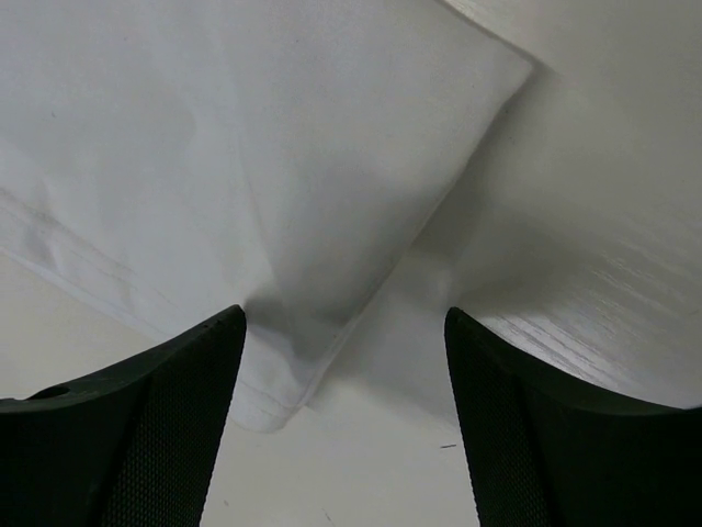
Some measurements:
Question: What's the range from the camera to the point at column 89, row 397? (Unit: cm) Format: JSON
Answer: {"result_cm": 7.2}

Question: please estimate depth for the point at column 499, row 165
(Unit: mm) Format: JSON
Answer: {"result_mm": 123}

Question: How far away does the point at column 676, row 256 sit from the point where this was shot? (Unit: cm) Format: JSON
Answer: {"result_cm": 11.9}

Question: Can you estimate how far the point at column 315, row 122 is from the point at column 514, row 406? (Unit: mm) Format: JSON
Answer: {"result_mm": 99}

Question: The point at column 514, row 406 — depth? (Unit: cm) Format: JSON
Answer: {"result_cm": 8.3}

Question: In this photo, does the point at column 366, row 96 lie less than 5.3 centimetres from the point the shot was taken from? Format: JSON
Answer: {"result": false}

